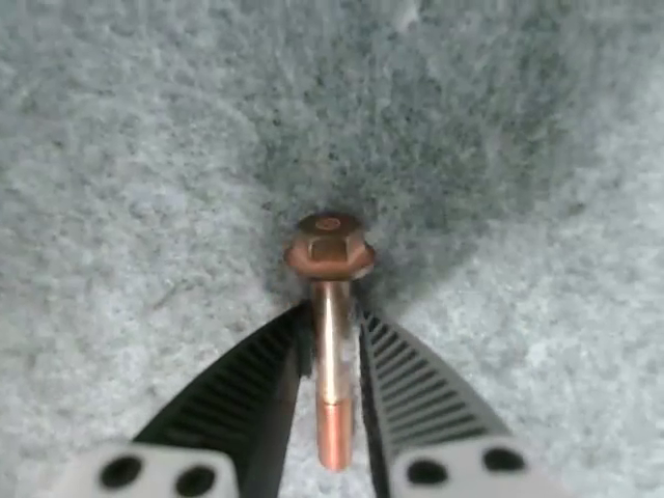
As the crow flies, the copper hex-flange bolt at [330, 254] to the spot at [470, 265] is 38 millimeters.
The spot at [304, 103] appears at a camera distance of 101 millimeters.
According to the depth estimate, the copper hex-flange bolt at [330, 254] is 104 millimeters from the camera.
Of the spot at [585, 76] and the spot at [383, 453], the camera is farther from the spot at [585, 76].
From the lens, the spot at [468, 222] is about 113 millimeters away.
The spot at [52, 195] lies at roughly 108 millimeters from the camera.
